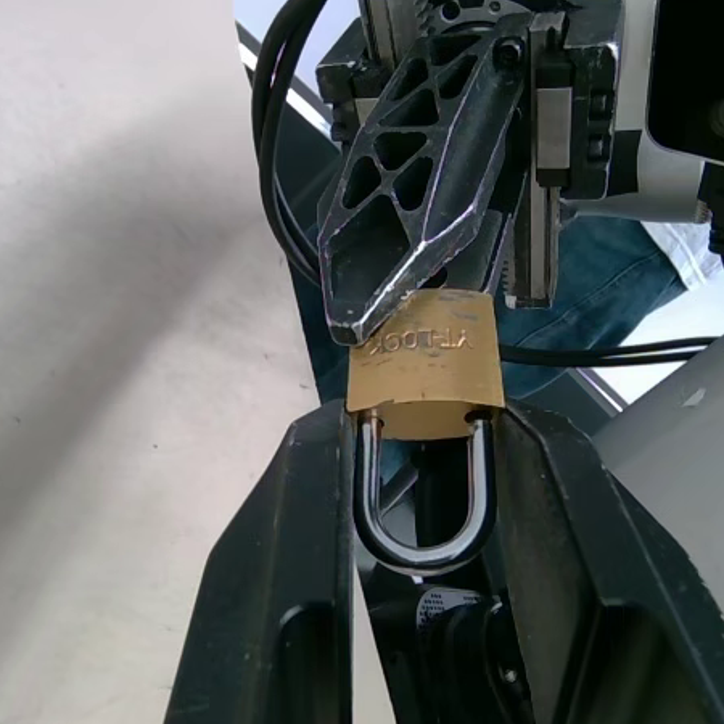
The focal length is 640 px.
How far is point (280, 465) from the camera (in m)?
0.081
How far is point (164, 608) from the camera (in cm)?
20.0
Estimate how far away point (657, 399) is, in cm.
28.2
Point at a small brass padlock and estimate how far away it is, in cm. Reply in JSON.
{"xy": [423, 364], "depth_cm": 9.5}
